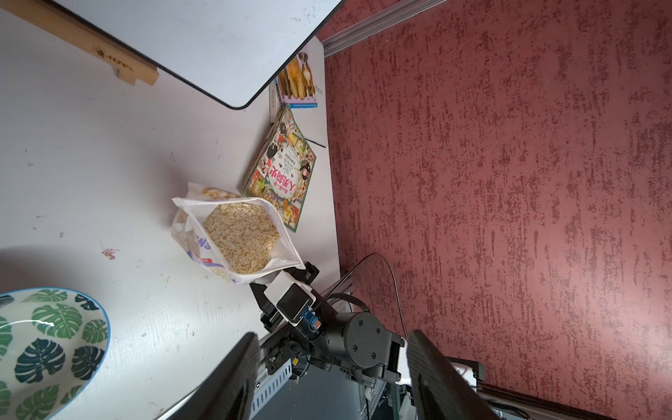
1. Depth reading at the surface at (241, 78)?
The camera sees the surface at (241, 78) at a depth of 37.2 centimeters.
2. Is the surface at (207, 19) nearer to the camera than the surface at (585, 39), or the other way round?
Between the surface at (585, 39) and the surface at (207, 19), the one more in the foreground is the surface at (207, 19).
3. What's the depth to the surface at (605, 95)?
The distance between the lens and the surface at (605, 95) is 49.2 centimeters.
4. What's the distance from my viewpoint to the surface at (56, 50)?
Judging by eye, the surface at (56, 50) is 27.3 centimeters from the camera.
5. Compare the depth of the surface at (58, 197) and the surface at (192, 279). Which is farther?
In this photo, of the surface at (58, 197) and the surface at (192, 279), the more distant one is the surface at (192, 279).
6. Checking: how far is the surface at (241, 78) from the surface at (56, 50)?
From the surface at (241, 78) to the surface at (56, 50) it is 20.3 centimeters.
